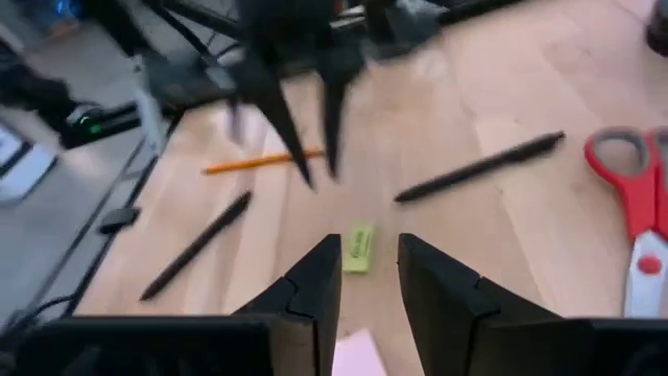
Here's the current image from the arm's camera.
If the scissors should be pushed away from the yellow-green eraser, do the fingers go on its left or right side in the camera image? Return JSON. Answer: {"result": "left"}
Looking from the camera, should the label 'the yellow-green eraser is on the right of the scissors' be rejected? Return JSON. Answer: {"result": "yes"}
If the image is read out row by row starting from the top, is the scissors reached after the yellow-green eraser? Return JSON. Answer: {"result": "no"}
